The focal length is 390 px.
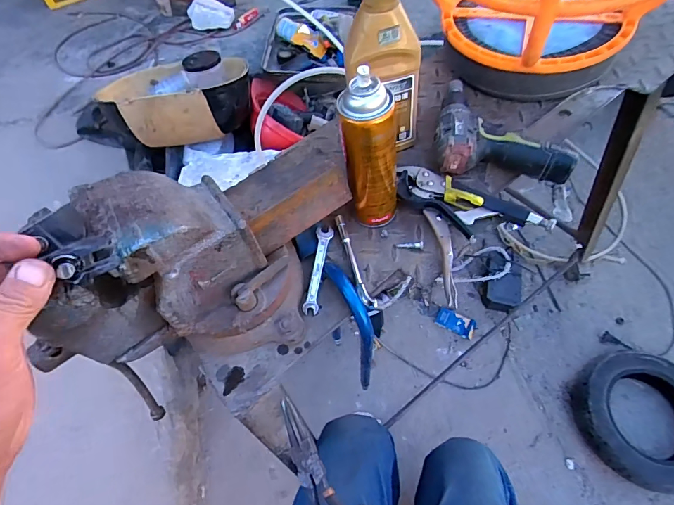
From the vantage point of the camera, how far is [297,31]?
3.746 ft

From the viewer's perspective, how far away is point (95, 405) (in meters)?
0.996

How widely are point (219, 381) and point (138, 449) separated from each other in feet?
2.333

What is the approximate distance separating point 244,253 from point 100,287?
13.3 centimetres

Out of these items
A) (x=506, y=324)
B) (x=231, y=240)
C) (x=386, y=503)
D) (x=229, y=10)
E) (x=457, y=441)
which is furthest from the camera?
(x=229, y=10)

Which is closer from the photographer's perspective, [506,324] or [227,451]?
[227,451]

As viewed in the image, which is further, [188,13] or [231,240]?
[188,13]

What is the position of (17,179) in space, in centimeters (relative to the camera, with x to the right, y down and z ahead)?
(-86.3, -19.7, 106.3)

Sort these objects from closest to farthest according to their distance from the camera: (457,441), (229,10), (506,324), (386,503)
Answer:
1. (386,503)
2. (457,441)
3. (506,324)
4. (229,10)

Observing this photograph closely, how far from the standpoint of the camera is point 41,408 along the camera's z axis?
98.3 cm

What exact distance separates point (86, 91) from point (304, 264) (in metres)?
1.073

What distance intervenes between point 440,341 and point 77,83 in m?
1.313

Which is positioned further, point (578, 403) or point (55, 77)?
point (55, 77)

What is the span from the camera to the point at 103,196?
1.112 feet

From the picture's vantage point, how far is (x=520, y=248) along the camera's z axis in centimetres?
122.4

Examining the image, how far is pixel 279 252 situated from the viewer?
1.501 ft

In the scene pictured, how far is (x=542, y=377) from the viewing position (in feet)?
3.479

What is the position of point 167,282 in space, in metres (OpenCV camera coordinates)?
(-0.155, 0.027, 0.361)

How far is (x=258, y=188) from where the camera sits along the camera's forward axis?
41.4 cm

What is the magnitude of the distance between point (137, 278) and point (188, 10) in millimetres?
1267

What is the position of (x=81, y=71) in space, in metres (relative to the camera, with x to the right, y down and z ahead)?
(-0.781, -0.553, 1.202)

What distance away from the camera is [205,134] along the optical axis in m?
1.009

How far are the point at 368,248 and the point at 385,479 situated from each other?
0.338 meters
